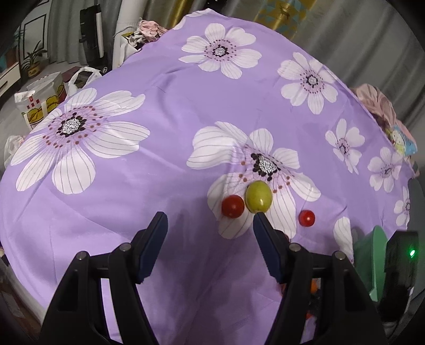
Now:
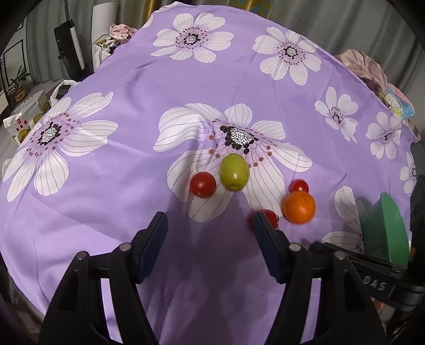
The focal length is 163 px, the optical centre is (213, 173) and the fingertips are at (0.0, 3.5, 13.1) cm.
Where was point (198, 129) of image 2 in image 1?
[231, 153]
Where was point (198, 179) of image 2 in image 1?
[232, 201]
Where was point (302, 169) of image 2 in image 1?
[312, 199]
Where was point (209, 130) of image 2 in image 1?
[242, 156]
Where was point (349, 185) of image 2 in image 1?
[348, 215]
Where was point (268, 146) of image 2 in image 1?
[288, 176]
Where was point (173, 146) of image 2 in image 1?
[208, 167]
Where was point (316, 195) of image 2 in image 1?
[319, 223]
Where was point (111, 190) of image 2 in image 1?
[143, 201]
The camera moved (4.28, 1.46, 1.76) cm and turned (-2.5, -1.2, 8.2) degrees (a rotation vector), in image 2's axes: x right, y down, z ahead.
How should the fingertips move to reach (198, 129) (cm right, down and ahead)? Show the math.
Same point in image 1: (231, 153)
Lens distortion: small
With the camera's turn undone = (231, 153) rotated by (2.5, 1.2, -8.2) degrees = (231, 143)
Parallax in x = 231 - 198 = 33 px
Pixels from centre = 231 - 213 = 18 px
Depth = (focal length × move right - pixels from centre × move ahead) / parallax = (163 × 4.28 - 18 × 1.76) / 33 = (697.64 - 31.68) / 33 = 665.96 / 33 = 20.2 cm
Right of the camera ≈ -1.9 cm
Down from the camera ≈ -5.6 cm
From the fingertips = (right, down, depth) - fingertips = (-1.9, -5.6, 20.2) - (0.0, 3.5, 13.1) = (-1.9, -9.1, 7.1) cm
If I closed now, would that point be between the fingertips? no
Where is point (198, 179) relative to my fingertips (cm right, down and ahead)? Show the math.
Same point in image 1: (232, 201)
Lens distortion: small
With the camera's turn undone = (232, 201) rotated by (2.5, 1.2, -8.2) degrees = (239, 191)
Parallax in x = 239 - 198 = 41 px
Pixels from centre = 239 - 213 = 26 px
Depth = (focal length × move right - pixels from centre × move ahead) / parallax = (163 × 4.28 - 26 × 1.76) / 41 = (697.64 - 45.76) / 41 = 651.88 / 41 = 15.9 cm
Right of the camera = (x - centre x) × depth / focal length = (198 - 213) × 15.9 / 163 = -1.5 cm
Down from the camera = (y - centre y) × depth / focal length = (179 - 173) × 15.9 / 163 = 0.6 cm
From the fingertips = (right, down, depth) - fingertips = (-1.5, 0.6, 15.9) - (0.0, 3.5, 13.1) = (-1.5, -2.9, 2.8) cm
If I closed now, would that point be between the fingertips? no
